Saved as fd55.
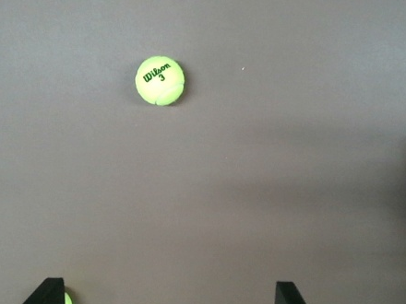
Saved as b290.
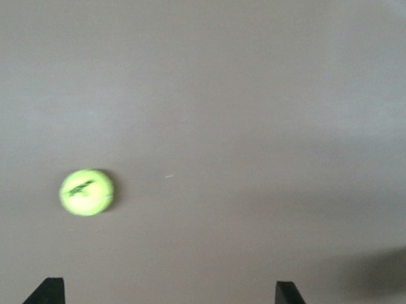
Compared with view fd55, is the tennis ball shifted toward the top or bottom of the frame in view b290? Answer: bottom
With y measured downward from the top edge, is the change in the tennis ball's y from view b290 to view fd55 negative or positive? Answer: negative
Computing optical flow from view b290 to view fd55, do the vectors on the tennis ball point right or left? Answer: right
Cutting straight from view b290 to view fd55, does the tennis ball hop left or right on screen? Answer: right
